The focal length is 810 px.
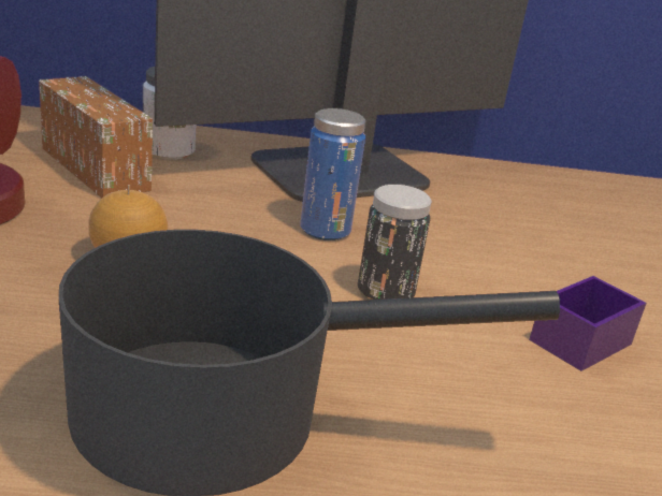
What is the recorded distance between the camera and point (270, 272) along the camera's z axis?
0.688m

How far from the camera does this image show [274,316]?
27.57 inches

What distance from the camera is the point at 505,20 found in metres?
1.177

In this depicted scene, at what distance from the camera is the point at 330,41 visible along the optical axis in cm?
105.4

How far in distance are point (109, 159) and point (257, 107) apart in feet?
0.661

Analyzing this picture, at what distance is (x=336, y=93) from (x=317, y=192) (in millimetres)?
211

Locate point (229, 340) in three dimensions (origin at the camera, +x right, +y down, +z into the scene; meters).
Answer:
(-0.092, 0.084, 0.731)

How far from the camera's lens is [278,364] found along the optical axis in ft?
1.774

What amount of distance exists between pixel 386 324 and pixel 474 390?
169 mm

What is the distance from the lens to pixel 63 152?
1050 mm

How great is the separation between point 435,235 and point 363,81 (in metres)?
0.230

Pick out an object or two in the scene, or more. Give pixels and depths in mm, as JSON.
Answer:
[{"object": "monitor", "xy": [334, 44], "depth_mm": 1060}, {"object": "box", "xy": [96, 135], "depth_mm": 963}, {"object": "pot", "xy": [210, 323], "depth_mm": 726}, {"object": "bin", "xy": [584, 335], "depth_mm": 766}]

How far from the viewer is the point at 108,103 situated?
101.3 centimetres

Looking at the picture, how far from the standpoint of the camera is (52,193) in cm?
98.4

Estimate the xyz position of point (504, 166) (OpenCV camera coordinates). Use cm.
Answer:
(26.9, -12.6, 127.0)
